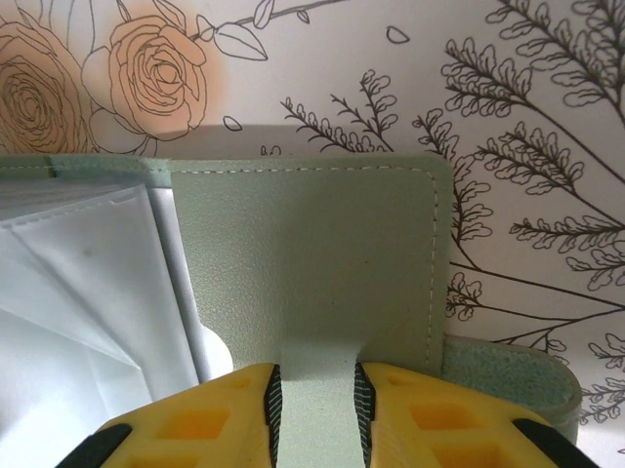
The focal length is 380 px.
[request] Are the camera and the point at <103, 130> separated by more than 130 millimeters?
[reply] no
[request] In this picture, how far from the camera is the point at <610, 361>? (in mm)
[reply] 75 millimeters
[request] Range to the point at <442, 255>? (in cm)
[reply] 7.6 centimeters
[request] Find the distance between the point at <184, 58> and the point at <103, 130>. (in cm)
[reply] 3.1 centimeters
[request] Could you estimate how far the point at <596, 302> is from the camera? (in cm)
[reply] 7.2 centimeters
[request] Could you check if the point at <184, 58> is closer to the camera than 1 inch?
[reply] no
